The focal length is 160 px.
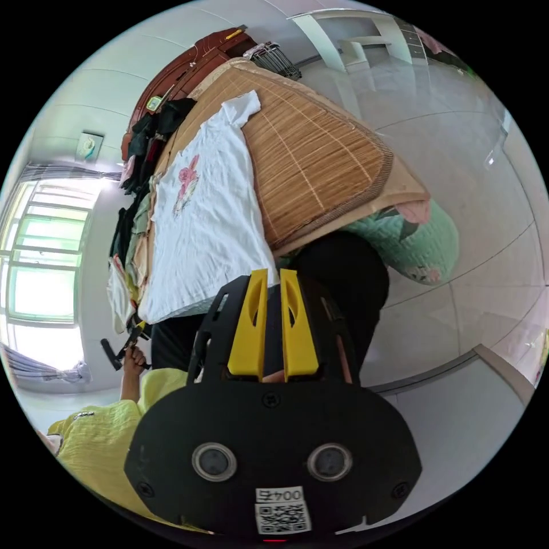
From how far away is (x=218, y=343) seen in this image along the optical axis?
6.8 centimetres

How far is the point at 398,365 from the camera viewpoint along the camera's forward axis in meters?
0.547

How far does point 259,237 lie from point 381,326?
0.700 meters

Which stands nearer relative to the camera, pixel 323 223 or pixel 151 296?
pixel 323 223

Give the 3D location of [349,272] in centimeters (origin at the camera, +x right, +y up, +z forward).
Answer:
(8.7, 0.8, 17.9)

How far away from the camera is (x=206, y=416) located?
0.126 feet

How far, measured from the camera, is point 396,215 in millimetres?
169

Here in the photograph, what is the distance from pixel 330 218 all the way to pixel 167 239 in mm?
578

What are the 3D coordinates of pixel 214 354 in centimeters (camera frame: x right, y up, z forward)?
(-2.7, -3.3, 6.3)

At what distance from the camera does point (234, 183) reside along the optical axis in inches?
11.43

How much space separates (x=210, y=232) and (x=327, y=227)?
24.1 cm

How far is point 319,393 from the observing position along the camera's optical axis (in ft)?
0.150

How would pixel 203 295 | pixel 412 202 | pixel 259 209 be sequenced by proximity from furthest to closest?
pixel 203 295
pixel 259 209
pixel 412 202

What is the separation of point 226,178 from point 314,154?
0.224m

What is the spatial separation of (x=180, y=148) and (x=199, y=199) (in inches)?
24.90

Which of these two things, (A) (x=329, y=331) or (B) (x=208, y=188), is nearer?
(A) (x=329, y=331)

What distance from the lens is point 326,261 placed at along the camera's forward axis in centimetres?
18.6

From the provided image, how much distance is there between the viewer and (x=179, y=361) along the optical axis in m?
0.431

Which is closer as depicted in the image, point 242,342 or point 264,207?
point 242,342

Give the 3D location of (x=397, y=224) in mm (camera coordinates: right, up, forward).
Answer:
(169, 76, 177)

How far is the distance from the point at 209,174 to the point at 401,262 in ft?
1.763

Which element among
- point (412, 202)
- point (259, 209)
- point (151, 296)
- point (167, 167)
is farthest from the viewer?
point (167, 167)

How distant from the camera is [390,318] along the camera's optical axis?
599mm
